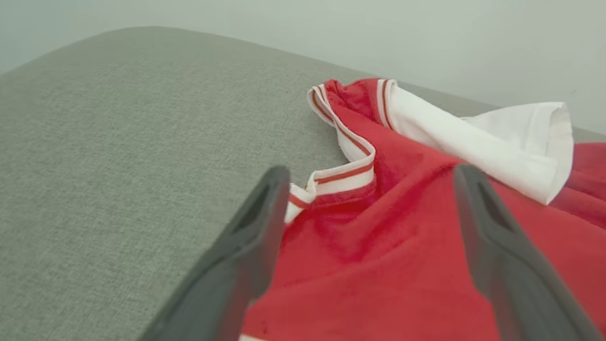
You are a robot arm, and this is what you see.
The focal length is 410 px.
- camera proximity point (504, 145) vs point (117, 85): Point (504, 145)
- farther one between point (336, 1) and point (43, 187): Point (336, 1)
- point (566, 156) camera depth: 10 in
- true distance point (431, 22) to point (504, 145): 15 in
- depth reading for point (431, 22): 22 in
- point (183, 190) depth estimate: 10 in
- Distance (point (117, 85), point (336, 1)): 14 in
